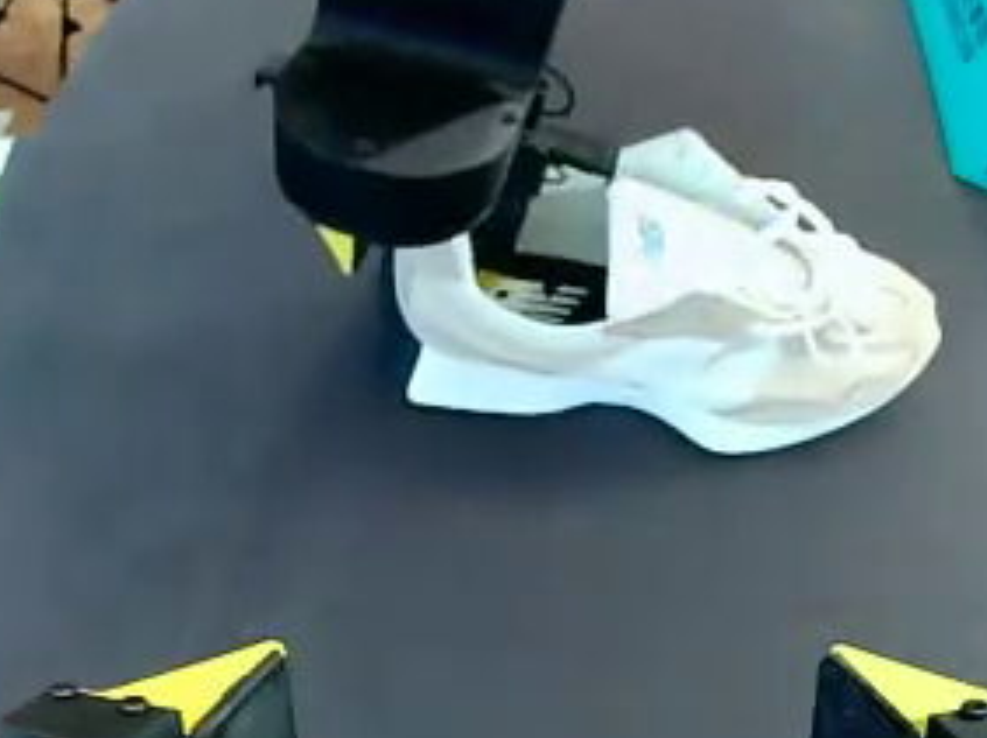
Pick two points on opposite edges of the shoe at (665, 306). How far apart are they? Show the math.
Actual size ≈ 13.0 cm
Opposite edges: (648, 413), (693, 133)
Apparent size = √((693 − 648)² + (413 − 133)²) = 284 px
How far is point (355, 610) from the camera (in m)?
0.320
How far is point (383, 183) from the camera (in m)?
0.171
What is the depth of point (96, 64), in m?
0.405
